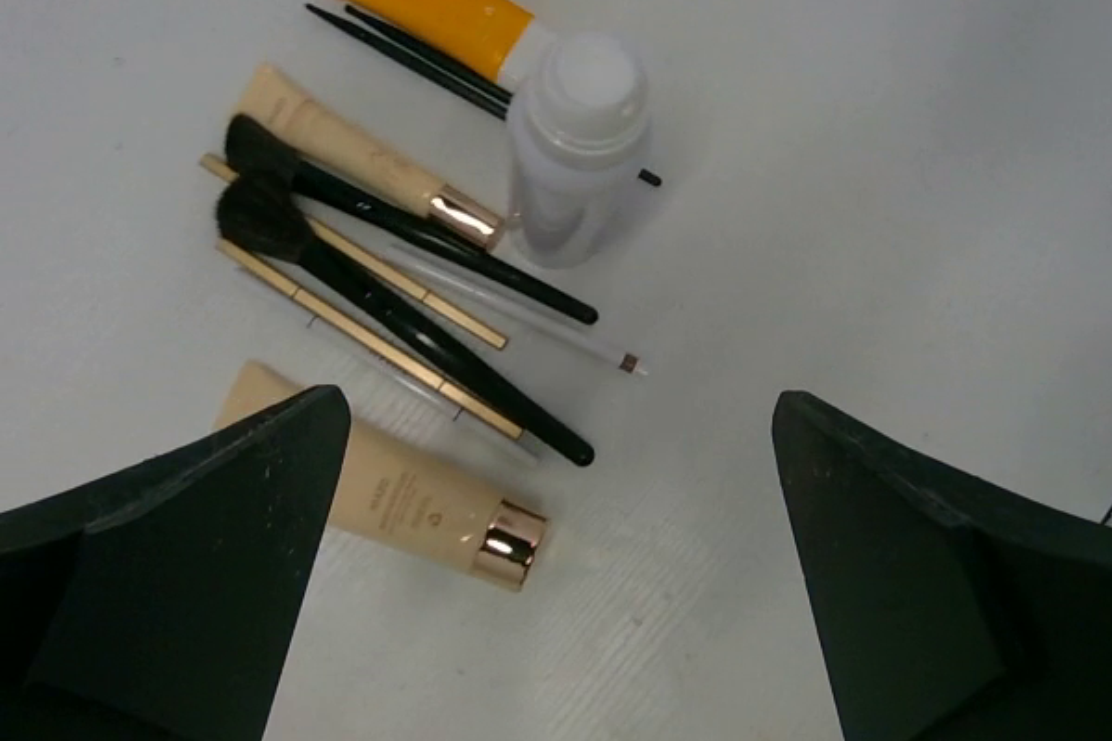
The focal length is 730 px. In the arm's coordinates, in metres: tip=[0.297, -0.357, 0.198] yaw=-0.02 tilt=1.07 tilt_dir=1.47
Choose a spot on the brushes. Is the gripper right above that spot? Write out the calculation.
Brushes: pixel (400, 301)
Spot straight below the gripper: (519, 430)
Error right in the picture ≈ -0.051 m
Error up in the picture ≈ 0.053 m
Picture right, in the arm's axes = (cos(yaw), sin(yaw)) = (cos(-0.02), sin(-0.02)) = (1.000, -0.020)
Picture up, in the arm's axes = (-sin(yaw), cos(yaw)) = (0.020, 1.000)
Move = error right × picture right + error up × picture up = -0.051 × (1.000, -0.020) + 0.053 × (0.020, 1.000) = (-0.050, 0.054) m
Target = tip + move = (0.297, -0.357) + (-0.050, 0.054) = (0.247, -0.303) m
Length of the move = √((-0.050)² + 0.054²) = 0.074 m
Lined up (within 0.02 m)? 0.074 ≥ 0.02, so no
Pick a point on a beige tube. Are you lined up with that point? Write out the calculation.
Beige tube: pixel (400, 506)
Spot straight below the gripper: (519, 430)
Error right in the picture ≈ -0.045 m
Error up in the picture ≈ -0.030 m
Picture right, in the arm's axes = (cos(yaw), sin(yaw)) = (cos(-0.02), sin(-0.02)) = (1.000, -0.020)
Picture up, in the arm's axes = (-sin(yaw), cos(yaw)) = (0.020, 1.000)
Move = error right × picture right + error up × picture up = -0.045 × (1.000, -0.020) + (-0.030) × (0.020, 1.000) = (-0.046, -0.029) m
Target = tip + move = (0.297, -0.357) + (-0.046, -0.029) = (0.251, -0.386) m
Length of the move = √((-0.046)² + (-0.029)²) = 0.054 m
Lined up (within 0.02 m)? 0.054 ≥ 0.02, so no
